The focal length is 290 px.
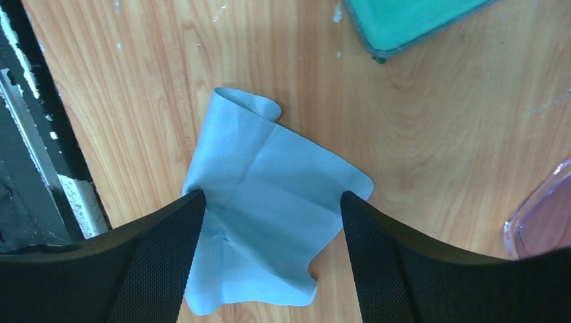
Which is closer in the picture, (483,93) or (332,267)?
(483,93)

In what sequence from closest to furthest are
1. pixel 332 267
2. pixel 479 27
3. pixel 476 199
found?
pixel 479 27 → pixel 476 199 → pixel 332 267

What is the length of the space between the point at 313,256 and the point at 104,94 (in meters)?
0.140

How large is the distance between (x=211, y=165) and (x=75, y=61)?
0.266 ft

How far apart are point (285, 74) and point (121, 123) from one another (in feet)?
0.287

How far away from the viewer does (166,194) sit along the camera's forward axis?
0.534 feet

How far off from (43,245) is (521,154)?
28.1cm

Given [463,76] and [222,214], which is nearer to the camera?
[463,76]

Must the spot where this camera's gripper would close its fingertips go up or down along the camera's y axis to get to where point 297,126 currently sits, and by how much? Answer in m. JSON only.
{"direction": "up", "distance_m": 0.035}

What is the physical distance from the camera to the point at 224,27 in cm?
12.3

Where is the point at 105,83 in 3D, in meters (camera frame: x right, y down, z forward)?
(-0.086, -0.037, 0.139)

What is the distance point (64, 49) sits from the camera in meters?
0.134

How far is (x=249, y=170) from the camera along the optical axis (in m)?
0.144

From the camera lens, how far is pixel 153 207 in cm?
16.8

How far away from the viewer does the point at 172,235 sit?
4.26 inches

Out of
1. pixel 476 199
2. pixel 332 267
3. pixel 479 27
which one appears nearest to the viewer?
pixel 479 27

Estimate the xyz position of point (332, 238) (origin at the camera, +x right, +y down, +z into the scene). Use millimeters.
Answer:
(28, 44, 161)

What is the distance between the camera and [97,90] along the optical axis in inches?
5.54

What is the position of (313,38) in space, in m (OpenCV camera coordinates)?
(0.013, -0.051, 0.121)

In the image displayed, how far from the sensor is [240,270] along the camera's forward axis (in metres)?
0.172

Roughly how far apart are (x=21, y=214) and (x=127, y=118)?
108 mm

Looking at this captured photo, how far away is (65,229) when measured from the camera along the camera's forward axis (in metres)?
0.183

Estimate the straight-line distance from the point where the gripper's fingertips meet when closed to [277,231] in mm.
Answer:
23

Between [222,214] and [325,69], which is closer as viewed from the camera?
[325,69]

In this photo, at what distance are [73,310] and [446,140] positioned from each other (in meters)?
0.146

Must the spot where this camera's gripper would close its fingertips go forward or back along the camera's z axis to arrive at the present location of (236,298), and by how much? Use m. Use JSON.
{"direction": "forward", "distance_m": 0.035}

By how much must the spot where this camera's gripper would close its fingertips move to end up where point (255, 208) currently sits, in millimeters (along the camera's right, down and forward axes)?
(-9, 7, 5)
